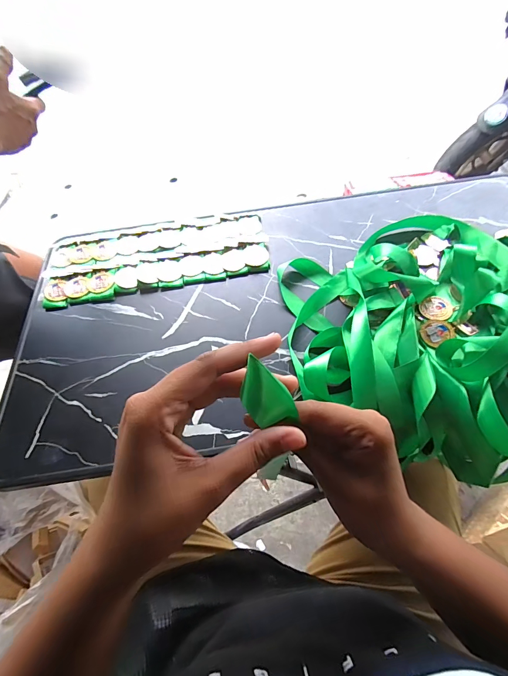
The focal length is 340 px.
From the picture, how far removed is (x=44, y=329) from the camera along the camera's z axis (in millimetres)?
457

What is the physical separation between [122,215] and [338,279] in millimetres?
1814

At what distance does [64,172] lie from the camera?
79.81 inches

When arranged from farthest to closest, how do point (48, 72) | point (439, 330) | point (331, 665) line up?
point (48, 72)
point (439, 330)
point (331, 665)

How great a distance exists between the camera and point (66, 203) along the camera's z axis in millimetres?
1932

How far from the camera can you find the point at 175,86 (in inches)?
83.01

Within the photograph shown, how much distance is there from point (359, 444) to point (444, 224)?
41.4cm

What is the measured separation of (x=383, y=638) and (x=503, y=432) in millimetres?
210

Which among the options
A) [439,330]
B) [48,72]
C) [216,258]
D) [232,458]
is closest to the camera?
[232,458]

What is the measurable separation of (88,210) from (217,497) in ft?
6.949

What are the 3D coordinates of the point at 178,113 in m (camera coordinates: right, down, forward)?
(-0.485, -1.444, 2.199)

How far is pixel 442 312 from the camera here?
1.367 ft

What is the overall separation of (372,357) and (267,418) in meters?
0.196

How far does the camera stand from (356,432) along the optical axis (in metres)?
0.215

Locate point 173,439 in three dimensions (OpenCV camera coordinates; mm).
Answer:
(-43, 54, 181)

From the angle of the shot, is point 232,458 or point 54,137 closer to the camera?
point 232,458

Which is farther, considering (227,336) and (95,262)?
(95,262)

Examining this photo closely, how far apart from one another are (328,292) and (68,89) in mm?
2283

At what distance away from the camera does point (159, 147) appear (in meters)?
2.191

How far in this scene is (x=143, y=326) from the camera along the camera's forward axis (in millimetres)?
448

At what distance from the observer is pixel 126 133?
2.119 meters

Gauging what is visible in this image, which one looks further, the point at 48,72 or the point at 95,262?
the point at 48,72

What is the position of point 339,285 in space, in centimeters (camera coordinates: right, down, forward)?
(11.3, -6.9, 45.2)
